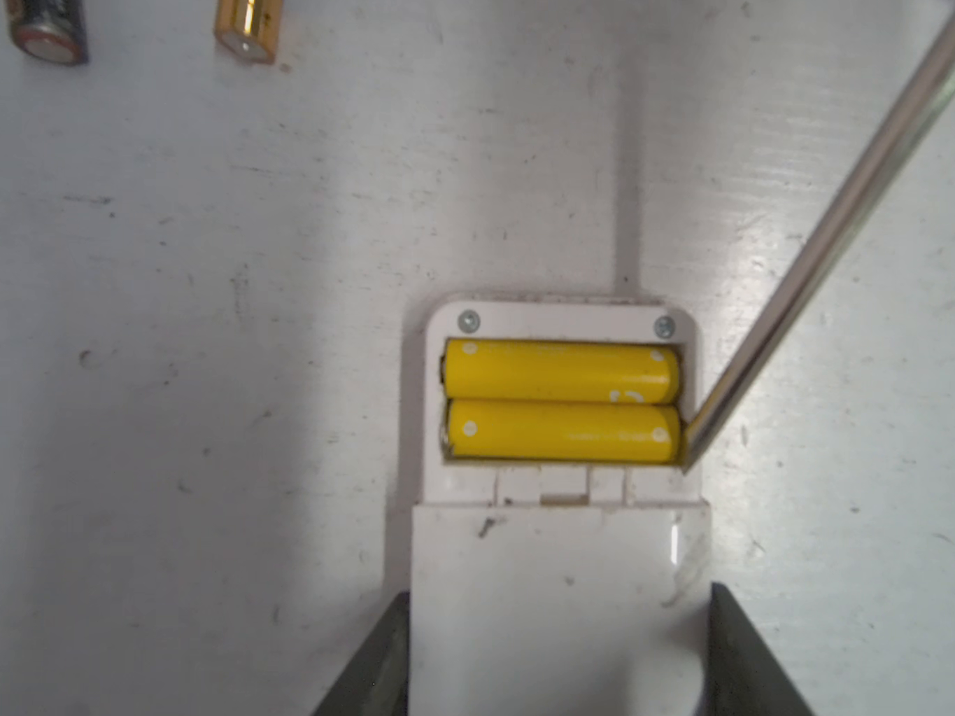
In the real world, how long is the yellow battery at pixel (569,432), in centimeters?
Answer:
roughly 3.9 centimetres
